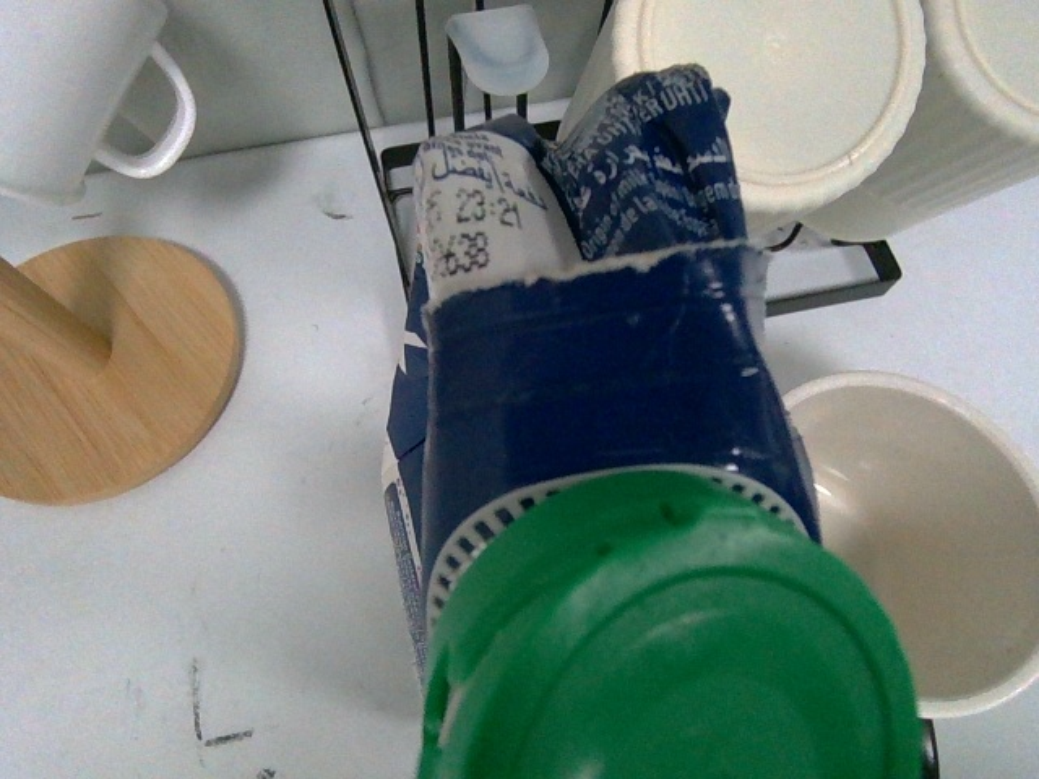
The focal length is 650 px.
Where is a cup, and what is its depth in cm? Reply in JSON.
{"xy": [929, 494], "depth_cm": 21.9}
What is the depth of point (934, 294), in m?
0.308
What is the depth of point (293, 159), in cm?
33.5
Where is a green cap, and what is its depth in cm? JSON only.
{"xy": [651, 628], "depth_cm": 5.7}
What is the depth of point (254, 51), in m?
0.268
